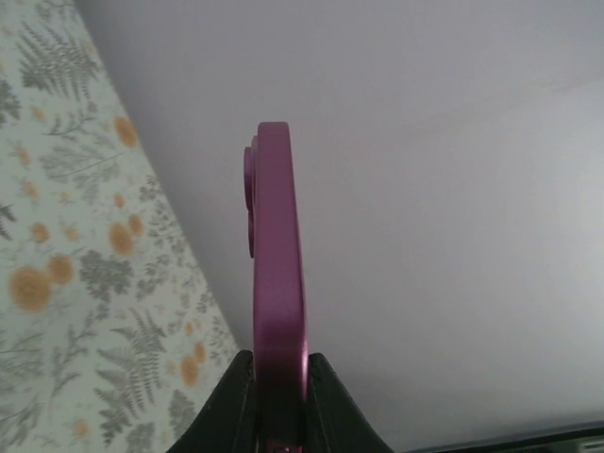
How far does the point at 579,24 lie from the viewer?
54.9 centimetres

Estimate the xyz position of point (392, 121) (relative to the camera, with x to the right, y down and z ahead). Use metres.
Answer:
(0.131, -0.155, 0.610)

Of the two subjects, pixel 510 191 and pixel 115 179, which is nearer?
pixel 115 179

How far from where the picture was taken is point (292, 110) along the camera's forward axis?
0.616 meters

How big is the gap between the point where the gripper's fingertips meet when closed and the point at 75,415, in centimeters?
34.4

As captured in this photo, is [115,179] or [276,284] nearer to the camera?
[276,284]

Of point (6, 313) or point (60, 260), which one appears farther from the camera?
point (60, 260)

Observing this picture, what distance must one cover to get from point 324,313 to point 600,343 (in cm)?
45.1

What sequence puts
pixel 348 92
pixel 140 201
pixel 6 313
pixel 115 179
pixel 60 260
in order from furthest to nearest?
pixel 348 92 → pixel 140 201 → pixel 115 179 → pixel 60 260 → pixel 6 313

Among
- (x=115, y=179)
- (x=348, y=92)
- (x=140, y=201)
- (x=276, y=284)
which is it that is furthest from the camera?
(x=348, y=92)

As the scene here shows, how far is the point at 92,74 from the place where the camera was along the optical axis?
1.729ft

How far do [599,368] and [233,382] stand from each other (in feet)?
2.760

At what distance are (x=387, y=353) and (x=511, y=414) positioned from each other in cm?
25.4

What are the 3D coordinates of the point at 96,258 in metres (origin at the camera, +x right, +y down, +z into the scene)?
(-0.225, 0.034, 0.431)

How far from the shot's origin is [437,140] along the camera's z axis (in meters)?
0.614

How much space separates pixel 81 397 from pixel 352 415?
0.382m

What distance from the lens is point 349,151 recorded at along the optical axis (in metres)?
0.631

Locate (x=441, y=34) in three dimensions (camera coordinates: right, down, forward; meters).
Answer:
(0.189, -0.263, 0.568)

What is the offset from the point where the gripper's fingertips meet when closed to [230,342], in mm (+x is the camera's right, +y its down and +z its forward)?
(-114, 157, 575)

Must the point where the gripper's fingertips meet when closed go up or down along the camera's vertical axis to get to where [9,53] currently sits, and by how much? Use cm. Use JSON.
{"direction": "up", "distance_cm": 21.4}

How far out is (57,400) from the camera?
33.3 cm

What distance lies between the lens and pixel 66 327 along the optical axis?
36.5 centimetres

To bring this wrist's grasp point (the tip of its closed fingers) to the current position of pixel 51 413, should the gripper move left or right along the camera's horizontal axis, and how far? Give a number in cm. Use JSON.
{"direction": "left", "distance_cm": 20.4}

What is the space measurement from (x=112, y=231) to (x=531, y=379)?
72.4 centimetres

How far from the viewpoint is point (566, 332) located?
2.282 ft

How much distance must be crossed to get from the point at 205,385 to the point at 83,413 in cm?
22.2

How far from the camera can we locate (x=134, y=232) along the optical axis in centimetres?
51.1
